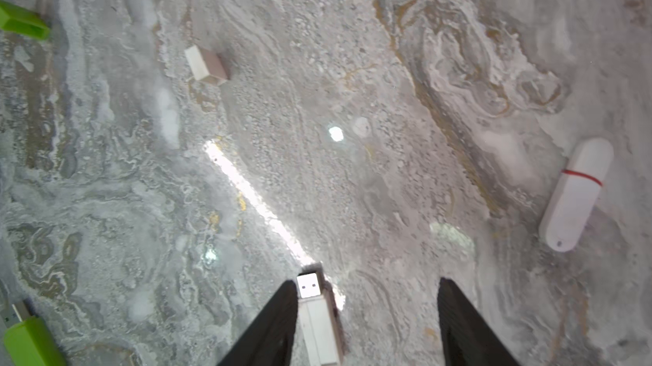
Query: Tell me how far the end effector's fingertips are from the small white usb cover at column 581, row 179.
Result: roughly 12.2cm
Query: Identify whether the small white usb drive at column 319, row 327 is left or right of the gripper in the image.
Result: left
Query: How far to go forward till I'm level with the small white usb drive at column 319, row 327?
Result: roughly 2.8cm
